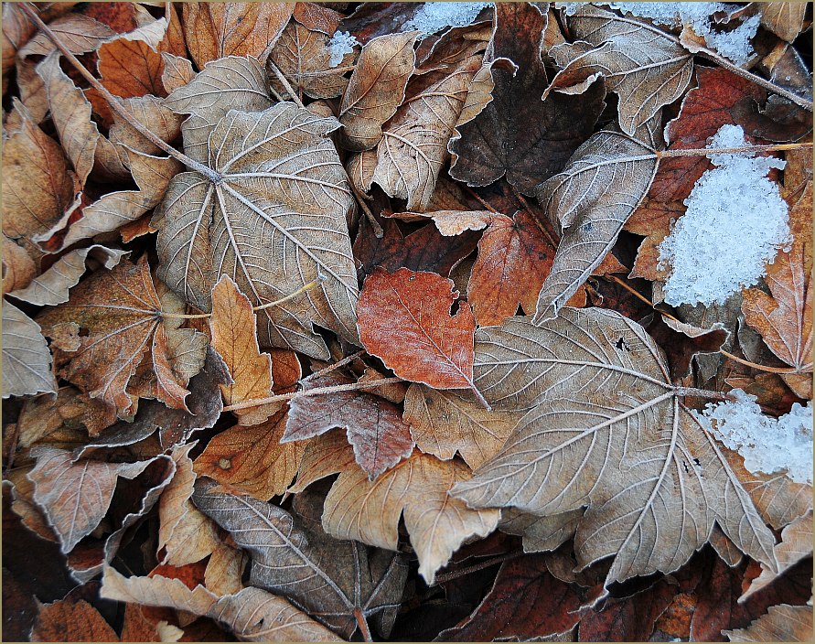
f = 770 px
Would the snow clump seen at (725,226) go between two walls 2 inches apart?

Yes

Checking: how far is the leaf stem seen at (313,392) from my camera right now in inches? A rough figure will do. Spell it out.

Eleven inches

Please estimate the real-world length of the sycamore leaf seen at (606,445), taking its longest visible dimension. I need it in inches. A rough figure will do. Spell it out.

Five inches

